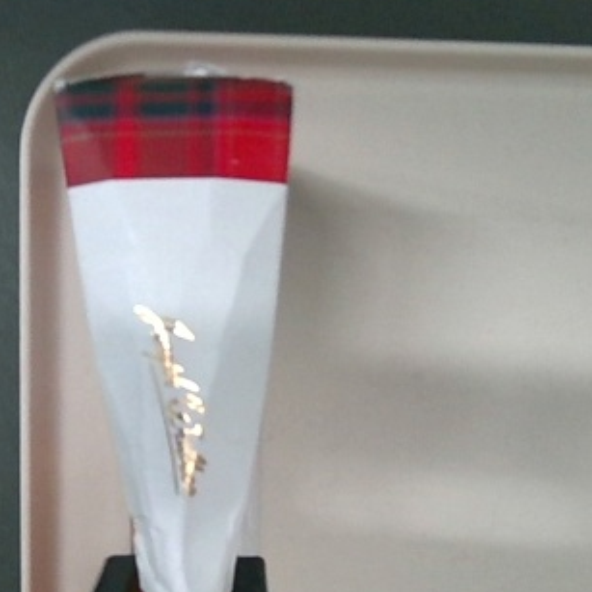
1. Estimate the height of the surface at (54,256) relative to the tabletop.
0.0 inches.
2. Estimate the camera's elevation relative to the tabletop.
9.1 inches.
